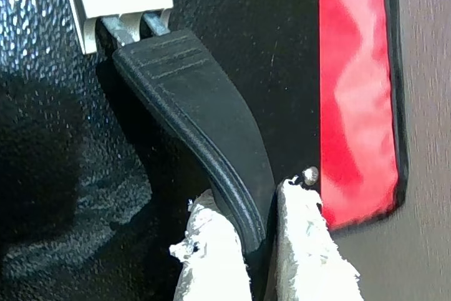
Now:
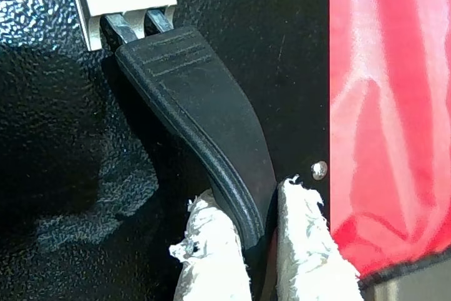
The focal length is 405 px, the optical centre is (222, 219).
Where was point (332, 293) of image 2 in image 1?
on the gripper
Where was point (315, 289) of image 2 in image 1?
on the gripper
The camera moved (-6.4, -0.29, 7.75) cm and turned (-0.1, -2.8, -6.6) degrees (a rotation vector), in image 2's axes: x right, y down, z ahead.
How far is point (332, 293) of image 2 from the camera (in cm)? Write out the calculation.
Same point in image 1: it moves with the camera, so can't triangulate
Depth by eye ≈ 9.1 cm
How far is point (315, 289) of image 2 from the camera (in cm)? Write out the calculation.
Same point in image 1: it moves with the camera, so can't triangulate
Depth by eye ≈ 9.2 cm
